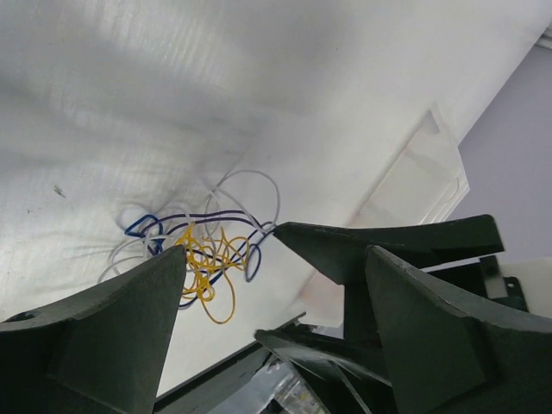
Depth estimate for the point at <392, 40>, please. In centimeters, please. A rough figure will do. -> roughly 26 cm
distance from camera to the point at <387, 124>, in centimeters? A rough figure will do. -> roughly 37 cm
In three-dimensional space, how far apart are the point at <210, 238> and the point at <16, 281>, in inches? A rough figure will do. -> roughly 4 in
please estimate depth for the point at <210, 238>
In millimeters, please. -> roughly 240 mm
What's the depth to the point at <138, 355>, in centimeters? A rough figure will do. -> roughly 10 cm
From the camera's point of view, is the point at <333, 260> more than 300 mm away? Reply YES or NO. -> NO
